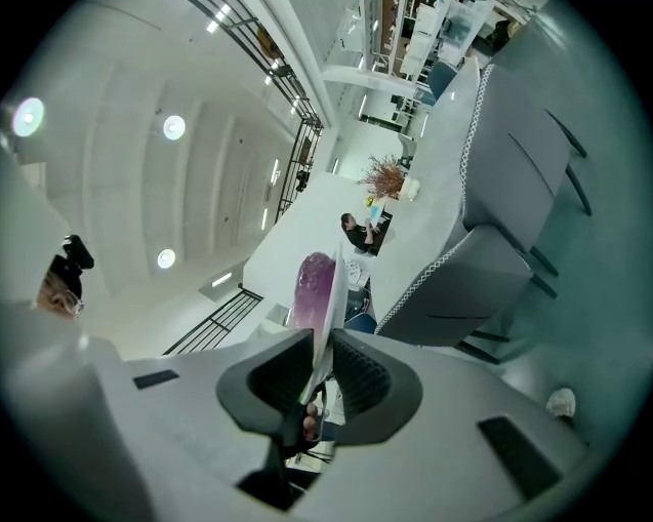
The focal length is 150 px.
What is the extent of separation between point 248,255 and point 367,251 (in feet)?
21.774

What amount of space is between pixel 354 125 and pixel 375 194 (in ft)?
21.445

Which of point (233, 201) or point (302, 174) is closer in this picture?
point (302, 174)

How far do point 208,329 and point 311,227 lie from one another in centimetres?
388.5

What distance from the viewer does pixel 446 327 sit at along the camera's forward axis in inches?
14.32

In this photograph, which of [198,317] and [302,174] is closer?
[198,317]

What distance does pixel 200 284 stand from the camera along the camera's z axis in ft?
15.006

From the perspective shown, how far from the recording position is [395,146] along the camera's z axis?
4.780m

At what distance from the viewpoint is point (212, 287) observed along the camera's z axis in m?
5.484

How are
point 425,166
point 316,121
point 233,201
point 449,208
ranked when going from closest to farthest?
point 449,208 < point 425,166 < point 316,121 < point 233,201

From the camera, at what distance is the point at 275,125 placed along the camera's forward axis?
5.068m

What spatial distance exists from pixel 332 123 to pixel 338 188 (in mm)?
2702

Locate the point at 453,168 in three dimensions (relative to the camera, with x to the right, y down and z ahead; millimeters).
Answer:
(400, -286, 361)

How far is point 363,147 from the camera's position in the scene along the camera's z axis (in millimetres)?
5047

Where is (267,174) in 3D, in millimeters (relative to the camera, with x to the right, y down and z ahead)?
(-3123, -4521, 7203)

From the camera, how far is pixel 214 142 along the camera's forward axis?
12.594 feet

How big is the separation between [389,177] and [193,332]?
197.01 inches

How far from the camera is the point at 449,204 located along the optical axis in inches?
14.32

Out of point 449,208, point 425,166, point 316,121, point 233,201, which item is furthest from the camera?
point 233,201

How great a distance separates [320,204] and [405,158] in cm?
219.3

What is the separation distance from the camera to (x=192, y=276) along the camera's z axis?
464.1 centimetres

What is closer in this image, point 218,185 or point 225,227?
point 218,185

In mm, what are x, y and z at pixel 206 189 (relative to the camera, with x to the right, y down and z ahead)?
(-4436, -2633, 4552)
